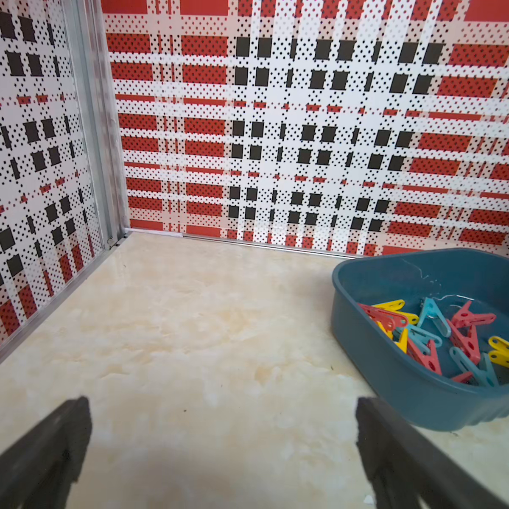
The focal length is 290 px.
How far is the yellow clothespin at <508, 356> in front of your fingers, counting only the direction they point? Approx. 15 cm
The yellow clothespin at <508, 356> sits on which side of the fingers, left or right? Right
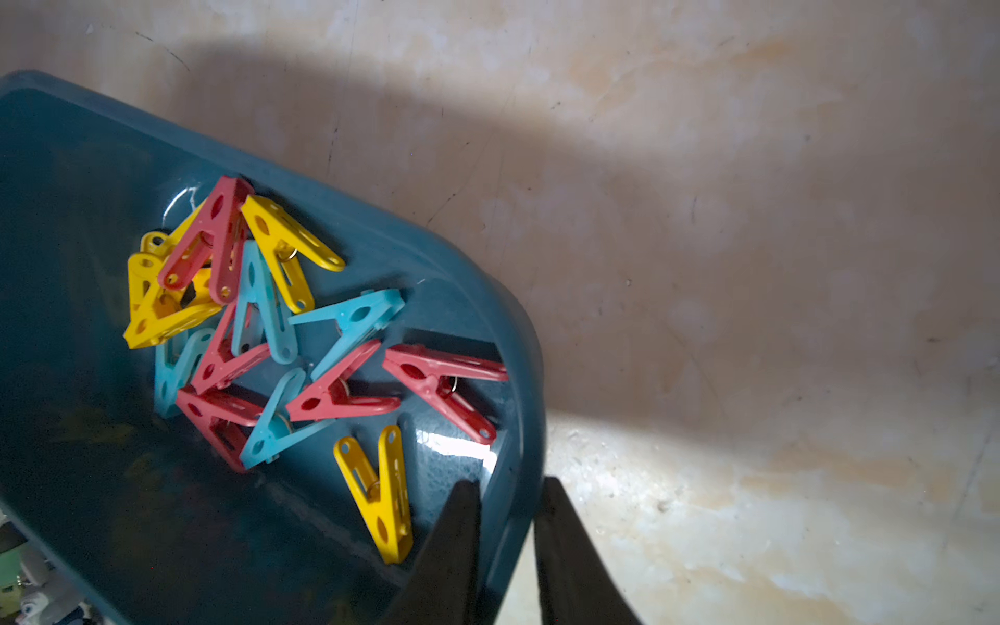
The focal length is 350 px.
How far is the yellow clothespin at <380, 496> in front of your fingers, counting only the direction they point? Approx. 4 cm
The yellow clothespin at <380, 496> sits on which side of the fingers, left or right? Left
